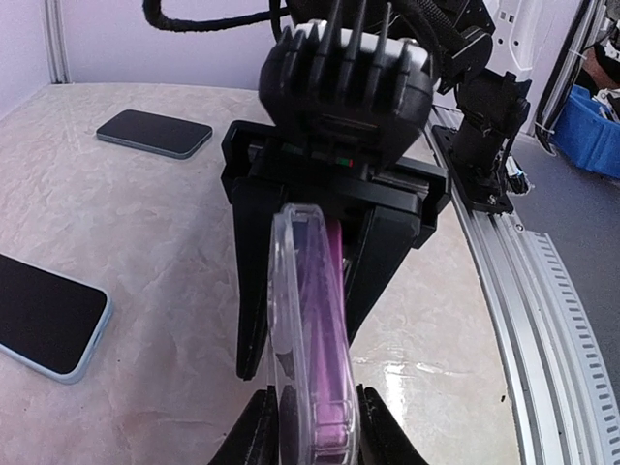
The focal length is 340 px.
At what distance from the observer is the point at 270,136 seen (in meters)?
0.139

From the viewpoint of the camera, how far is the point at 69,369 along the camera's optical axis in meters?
0.167

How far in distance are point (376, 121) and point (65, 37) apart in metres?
0.781

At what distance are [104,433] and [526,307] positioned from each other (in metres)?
0.347

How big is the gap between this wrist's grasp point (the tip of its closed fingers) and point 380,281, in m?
0.051

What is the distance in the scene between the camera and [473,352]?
0.233 m

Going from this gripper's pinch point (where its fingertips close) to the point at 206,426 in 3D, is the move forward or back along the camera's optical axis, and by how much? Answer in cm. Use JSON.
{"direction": "forward", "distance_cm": 7.8}

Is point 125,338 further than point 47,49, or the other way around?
point 47,49

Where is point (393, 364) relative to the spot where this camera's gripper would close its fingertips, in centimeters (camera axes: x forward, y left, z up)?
(12.6, -5.6, -4.0)

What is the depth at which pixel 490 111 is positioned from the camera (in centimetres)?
34.7

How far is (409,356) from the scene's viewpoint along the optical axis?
225 mm

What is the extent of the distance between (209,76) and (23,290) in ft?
1.668

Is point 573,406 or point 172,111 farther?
point 172,111

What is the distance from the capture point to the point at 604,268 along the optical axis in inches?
12.76

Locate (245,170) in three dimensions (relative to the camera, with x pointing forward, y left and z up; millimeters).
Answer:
(150, 29, 28)

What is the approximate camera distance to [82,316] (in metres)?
0.195

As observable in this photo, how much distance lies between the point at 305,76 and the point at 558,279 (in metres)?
0.365

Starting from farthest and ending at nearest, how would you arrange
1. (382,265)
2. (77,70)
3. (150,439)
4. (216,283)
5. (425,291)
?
(77,70)
(425,291)
(216,283)
(150,439)
(382,265)

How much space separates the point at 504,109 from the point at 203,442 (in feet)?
1.381

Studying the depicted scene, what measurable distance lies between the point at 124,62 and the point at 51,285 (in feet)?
1.770

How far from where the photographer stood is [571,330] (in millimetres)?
252

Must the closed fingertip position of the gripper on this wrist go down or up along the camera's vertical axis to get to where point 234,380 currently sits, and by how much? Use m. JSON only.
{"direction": "down", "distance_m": 0.041}

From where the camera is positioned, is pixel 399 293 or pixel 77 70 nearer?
pixel 399 293

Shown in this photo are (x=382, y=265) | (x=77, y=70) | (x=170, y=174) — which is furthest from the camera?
(x=77, y=70)

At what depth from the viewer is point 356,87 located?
0.061 m

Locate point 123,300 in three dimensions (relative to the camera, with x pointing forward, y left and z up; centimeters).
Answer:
(22.2, 13.8, -5.0)

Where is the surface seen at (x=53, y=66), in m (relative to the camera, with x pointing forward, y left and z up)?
(0.515, 0.540, 0.350)
